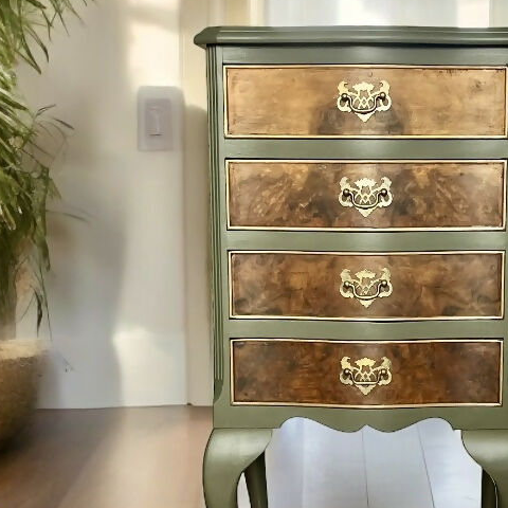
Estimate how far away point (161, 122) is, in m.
2.756
